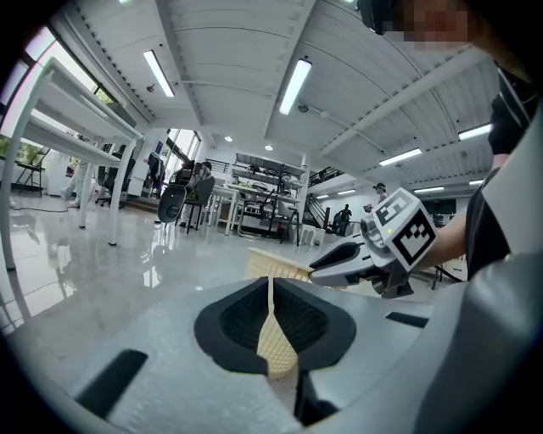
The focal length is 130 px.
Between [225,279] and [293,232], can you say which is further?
[293,232]

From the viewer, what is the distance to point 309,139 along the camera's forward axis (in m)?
3.39

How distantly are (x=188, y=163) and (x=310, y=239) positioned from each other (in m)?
2.64

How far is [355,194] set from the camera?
17.677ft

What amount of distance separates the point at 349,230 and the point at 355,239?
6357 millimetres

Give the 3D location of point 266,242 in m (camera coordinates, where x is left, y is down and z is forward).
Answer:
(0.063, 0.482, 2.135)

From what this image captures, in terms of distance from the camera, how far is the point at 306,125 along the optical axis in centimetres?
282.0

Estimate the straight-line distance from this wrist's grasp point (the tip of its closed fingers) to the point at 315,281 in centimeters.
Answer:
10.6

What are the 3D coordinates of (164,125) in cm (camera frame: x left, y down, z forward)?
(348.2, -294.0, 293.6)

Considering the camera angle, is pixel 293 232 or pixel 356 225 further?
pixel 356 225

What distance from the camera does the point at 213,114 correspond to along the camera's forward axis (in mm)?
2833

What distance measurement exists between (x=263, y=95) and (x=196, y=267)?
3205mm

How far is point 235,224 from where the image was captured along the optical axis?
3.03m

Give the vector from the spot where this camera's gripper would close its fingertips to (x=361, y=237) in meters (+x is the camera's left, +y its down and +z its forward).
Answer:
(-0.144, -0.015, 0.075)

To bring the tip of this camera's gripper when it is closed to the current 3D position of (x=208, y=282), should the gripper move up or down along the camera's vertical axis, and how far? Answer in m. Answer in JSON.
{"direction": "down", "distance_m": 0.311}

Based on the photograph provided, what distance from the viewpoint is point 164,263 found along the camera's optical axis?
0.63 m

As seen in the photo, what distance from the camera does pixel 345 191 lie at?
18.597 feet

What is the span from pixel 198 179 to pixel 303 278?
171.7 cm

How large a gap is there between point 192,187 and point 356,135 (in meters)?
3.79

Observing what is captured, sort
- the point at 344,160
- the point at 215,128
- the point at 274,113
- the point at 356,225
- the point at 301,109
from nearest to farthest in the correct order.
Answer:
the point at 301,109 → the point at 274,113 → the point at 215,128 → the point at 344,160 → the point at 356,225

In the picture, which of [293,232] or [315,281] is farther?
[293,232]

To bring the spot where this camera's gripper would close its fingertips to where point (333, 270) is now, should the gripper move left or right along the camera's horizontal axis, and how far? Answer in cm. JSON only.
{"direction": "right", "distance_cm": 8.3}

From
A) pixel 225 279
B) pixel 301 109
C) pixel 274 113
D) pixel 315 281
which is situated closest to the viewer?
pixel 315 281

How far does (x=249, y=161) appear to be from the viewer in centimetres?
335.2

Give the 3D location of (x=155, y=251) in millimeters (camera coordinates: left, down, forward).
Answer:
(847, 273, 737)

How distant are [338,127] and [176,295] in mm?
3901

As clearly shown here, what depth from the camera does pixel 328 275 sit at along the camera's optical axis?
0.16 m
